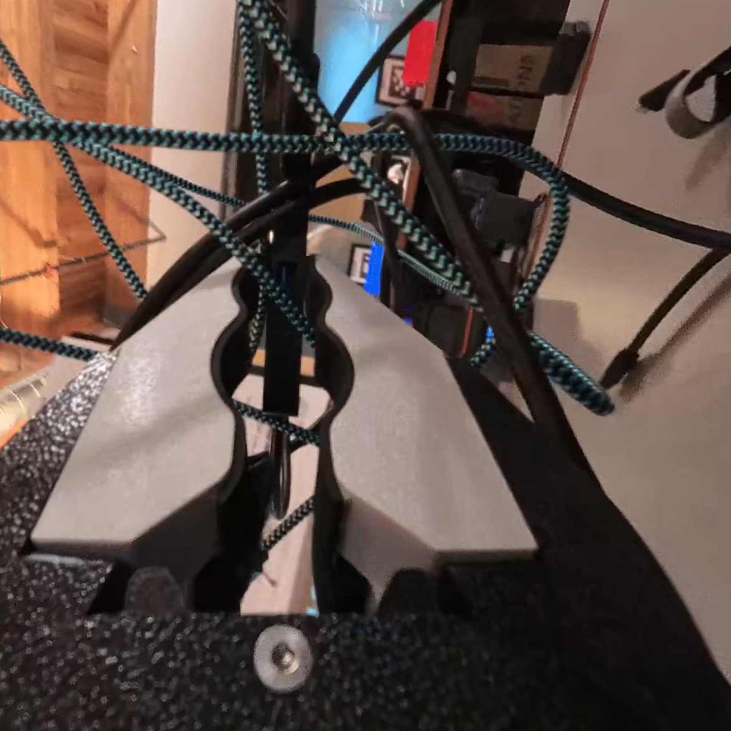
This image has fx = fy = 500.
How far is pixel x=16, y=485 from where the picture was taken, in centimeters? 6.5
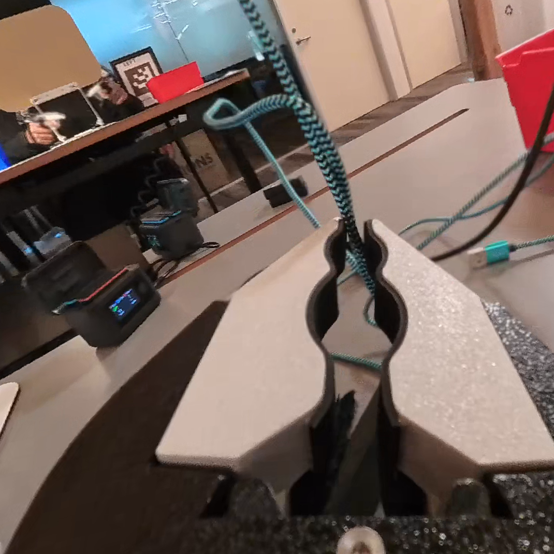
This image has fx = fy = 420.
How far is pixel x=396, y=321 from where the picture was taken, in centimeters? 9.5
